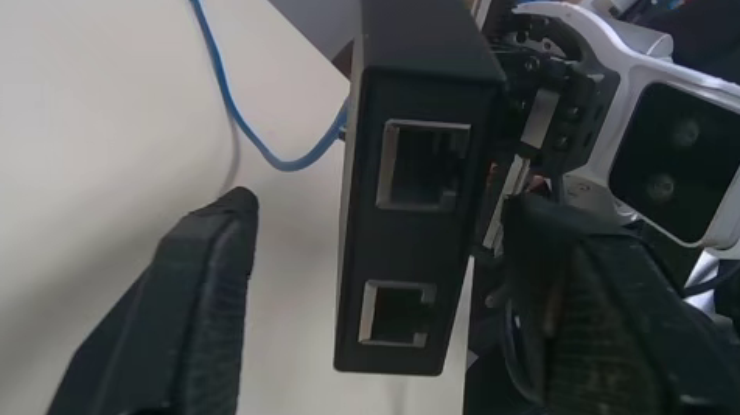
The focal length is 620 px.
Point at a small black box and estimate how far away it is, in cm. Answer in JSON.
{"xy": [426, 72], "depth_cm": 9.1}
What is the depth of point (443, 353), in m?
0.116
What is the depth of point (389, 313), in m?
0.108
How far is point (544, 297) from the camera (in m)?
0.084
